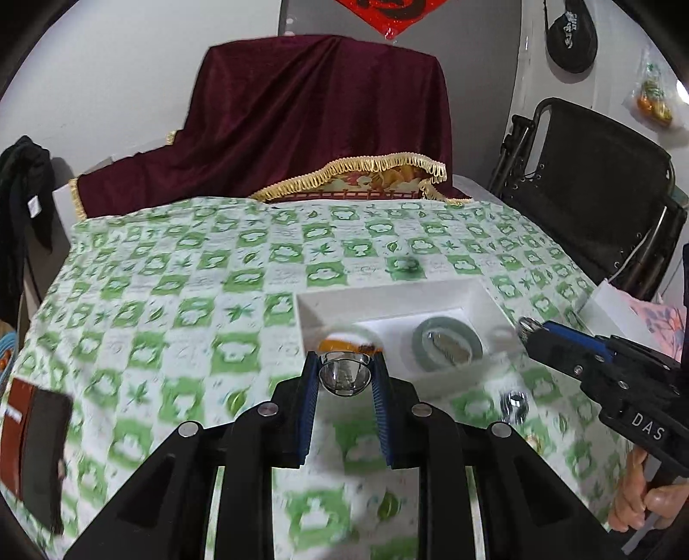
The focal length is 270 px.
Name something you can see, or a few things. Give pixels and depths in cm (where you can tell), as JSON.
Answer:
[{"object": "pale green jade bangle", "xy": [448, 343]}, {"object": "white tray", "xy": [448, 290], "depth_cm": 25.3}, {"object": "dark green ring", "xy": [407, 264]}, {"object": "polished silver ring", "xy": [345, 376]}, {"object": "green-and-white patterned tablecloth", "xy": [172, 302], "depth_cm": 24.4}]

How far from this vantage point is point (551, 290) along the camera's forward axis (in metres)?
0.32

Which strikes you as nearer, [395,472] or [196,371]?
[395,472]

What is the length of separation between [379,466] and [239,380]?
0.13 m

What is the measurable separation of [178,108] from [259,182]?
42.5 centimetres

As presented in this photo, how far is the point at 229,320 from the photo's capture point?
0.773 feet

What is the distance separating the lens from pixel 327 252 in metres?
0.33

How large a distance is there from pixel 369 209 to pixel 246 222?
0.20 meters

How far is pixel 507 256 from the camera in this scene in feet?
1.21

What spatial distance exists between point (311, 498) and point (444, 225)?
1.379 feet

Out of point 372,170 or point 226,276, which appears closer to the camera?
point 226,276

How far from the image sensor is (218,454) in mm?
64

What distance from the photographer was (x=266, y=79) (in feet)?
0.95

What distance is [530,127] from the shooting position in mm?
559

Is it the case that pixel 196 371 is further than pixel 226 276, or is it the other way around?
pixel 226 276

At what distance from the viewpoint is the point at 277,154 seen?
1.251 ft

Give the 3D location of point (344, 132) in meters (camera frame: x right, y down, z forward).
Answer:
(-0.002, -0.262, 0.378)

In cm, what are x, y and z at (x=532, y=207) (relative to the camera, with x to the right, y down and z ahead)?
(54.2, -24.6, 60.0)
